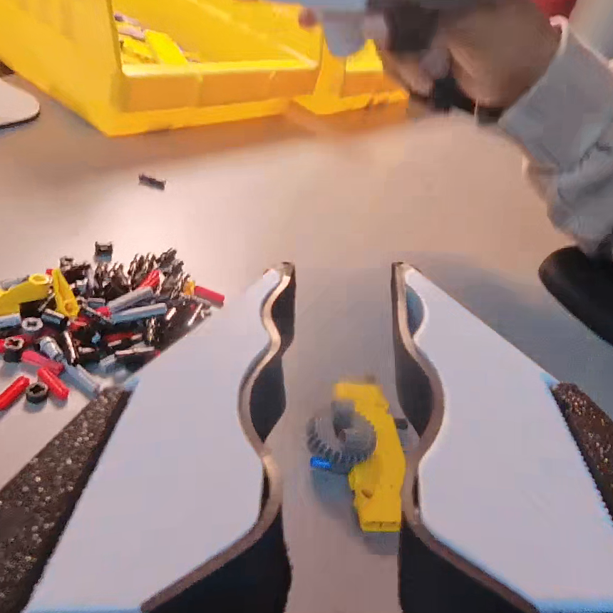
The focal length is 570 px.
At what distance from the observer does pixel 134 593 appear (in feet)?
0.213

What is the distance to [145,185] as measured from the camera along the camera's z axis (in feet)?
1.226

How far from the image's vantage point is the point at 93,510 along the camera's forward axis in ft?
0.248

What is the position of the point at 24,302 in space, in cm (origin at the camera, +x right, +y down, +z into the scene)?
(-11.9, 0.0, 25.6)

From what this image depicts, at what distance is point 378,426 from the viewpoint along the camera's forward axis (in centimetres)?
24.8

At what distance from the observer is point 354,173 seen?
1.568 feet

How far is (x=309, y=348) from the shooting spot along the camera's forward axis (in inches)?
11.45

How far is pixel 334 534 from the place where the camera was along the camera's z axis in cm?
21.0

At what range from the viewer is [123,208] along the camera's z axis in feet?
1.142

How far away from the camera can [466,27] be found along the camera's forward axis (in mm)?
316
